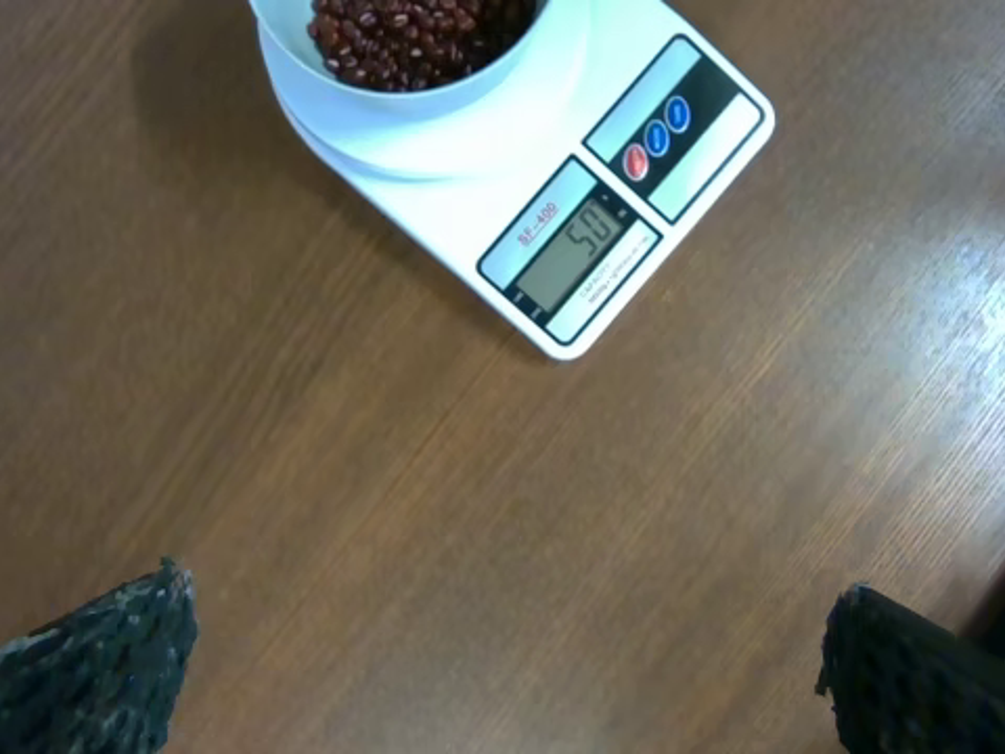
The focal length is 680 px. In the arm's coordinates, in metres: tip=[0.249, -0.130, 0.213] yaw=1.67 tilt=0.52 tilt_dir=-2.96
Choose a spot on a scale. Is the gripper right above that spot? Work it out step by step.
Scale: at (549, 181)
Spot straight below the gripper: (540, 479)
Offset right in the image ≈ 0.004 m
Offset up in the image ≈ 0.134 m
Image right, in the arm's axes = (cos(yaw), sin(yaw)) = (cos(1.67), sin(1.67)) = (-0.099, 0.995)
Image up, in the arm's axes = (-sin(yaw), cos(yaw)) = (-0.995, -0.099)
Move = offset right · image right + offset up · image up = 0.004 · (-0.099, 0.995) + 0.134 · (-0.995, -0.099) = (-0.134, -0.009) m
New position = tip + move = (0.249, -0.130) + (-0.134, -0.009) = (0.115, -0.139) m
Distance to move = √((-0.134)² + (-0.009)²) = 0.134 m
Lined up (within 0.02 m)? 0.134 ≥ 0.02, so no
